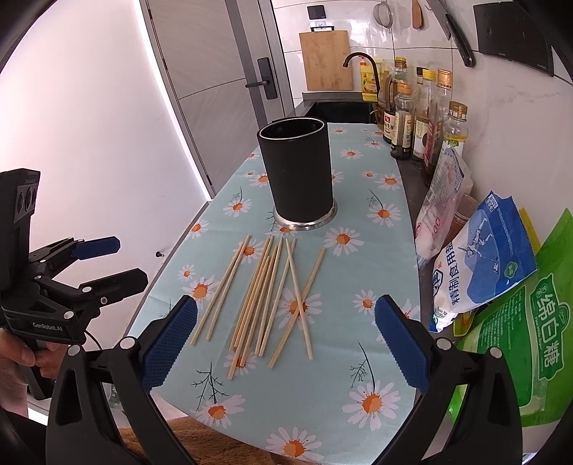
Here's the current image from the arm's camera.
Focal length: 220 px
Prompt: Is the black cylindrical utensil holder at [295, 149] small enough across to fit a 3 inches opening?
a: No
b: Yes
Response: a

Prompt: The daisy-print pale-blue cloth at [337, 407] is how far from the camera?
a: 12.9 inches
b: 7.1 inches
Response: b

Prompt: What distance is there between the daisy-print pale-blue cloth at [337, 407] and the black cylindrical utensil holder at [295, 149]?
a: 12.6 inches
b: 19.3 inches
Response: a

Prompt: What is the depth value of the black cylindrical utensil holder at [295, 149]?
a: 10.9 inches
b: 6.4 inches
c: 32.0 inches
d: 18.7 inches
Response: a

